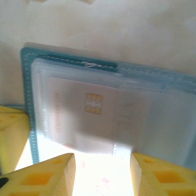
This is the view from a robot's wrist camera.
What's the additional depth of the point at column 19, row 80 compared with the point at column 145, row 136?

~0.8 inches.

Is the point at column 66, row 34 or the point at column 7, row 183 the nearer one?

The point at column 7, row 183.

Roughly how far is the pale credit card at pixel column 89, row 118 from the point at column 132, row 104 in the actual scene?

~1.0 inches.

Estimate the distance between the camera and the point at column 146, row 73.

~3.2 inches.

